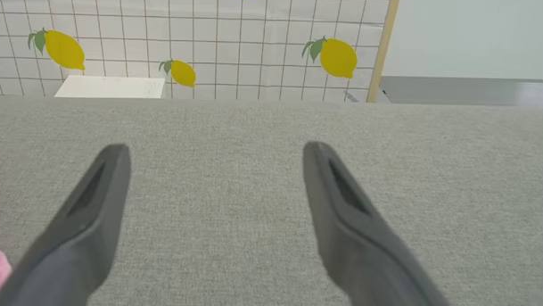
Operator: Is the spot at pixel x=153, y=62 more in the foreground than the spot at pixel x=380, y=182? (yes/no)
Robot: No.
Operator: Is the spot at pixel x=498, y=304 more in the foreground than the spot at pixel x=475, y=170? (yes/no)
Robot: Yes.
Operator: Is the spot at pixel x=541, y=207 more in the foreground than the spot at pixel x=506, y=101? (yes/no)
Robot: Yes.
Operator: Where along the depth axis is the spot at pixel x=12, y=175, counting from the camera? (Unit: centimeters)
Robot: The spot at pixel x=12, y=175 appears at a camera distance of 30.0 centimetres.
